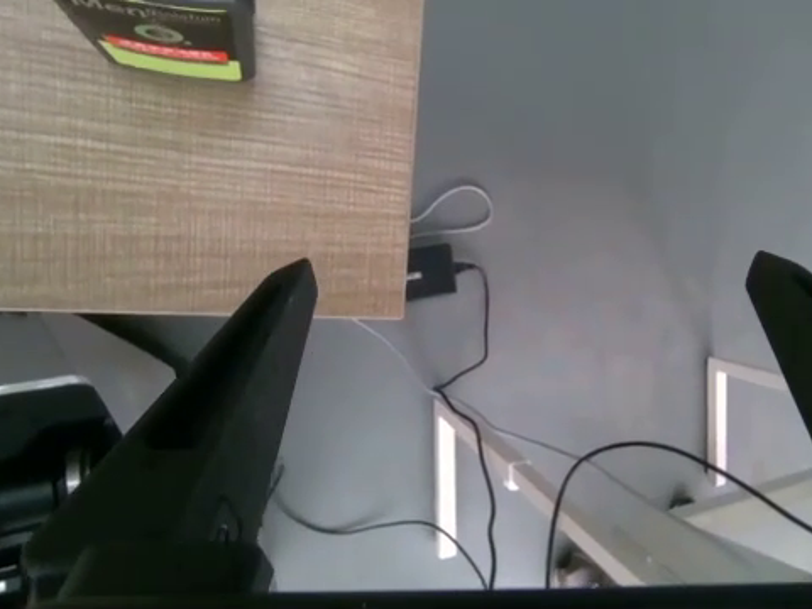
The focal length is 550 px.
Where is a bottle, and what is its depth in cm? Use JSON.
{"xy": [176, 36], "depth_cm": 20.3}
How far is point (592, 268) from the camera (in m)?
1.238
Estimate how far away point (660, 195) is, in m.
1.294
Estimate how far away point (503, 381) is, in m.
1.175
